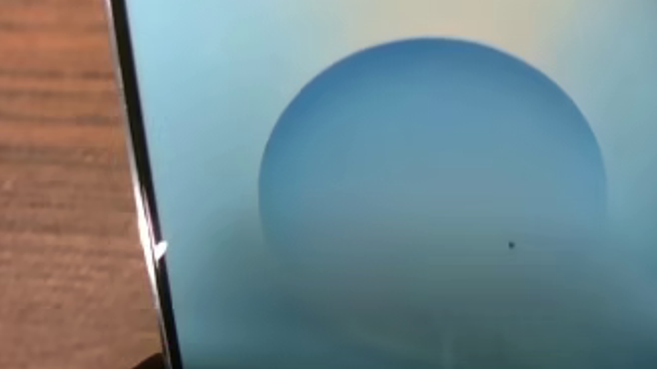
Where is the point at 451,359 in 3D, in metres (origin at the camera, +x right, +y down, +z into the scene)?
(0.017, 0.024, 0.088)

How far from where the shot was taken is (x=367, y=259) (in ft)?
0.275

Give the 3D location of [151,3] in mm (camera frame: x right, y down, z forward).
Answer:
(-20, -20, 76)

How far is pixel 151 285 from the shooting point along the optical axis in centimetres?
10.1

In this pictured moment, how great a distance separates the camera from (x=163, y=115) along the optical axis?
0.081m

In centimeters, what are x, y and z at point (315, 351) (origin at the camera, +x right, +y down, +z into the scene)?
(-0.1, 2.3, 9.0)

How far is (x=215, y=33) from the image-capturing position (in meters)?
0.077

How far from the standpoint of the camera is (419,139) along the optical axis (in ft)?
0.252

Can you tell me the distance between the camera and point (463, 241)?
0.081m

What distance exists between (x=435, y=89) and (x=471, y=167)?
0.011 m

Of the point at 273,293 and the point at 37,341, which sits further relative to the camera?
the point at 37,341

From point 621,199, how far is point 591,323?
0.71 inches

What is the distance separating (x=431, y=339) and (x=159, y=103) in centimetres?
4.6

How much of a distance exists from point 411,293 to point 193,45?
4.1 centimetres

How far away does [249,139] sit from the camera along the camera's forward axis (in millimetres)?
81

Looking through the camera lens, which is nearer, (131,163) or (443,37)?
(443,37)

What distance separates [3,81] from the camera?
0.091 m

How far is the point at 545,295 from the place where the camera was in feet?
0.269

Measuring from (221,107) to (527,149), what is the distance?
3.7 cm

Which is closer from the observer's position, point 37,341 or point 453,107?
point 453,107

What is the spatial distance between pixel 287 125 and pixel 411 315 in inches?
1.17
